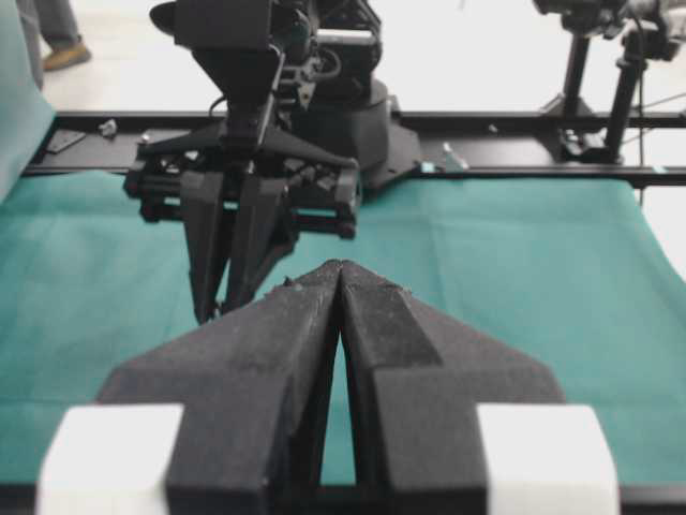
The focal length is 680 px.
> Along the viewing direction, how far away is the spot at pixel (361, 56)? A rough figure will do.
I'd estimate 60 centimetres.
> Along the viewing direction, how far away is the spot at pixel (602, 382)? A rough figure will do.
I'd estimate 48 centimetres.
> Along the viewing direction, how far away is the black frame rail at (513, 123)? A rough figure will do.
I'd estimate 80 centimetres.
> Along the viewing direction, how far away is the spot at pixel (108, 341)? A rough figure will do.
I'd estimate 48 centimetres.
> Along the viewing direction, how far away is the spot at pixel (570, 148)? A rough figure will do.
I'd estimate 76 centimetres.
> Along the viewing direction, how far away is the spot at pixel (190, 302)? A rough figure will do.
I'd estimate 52 centimetres.
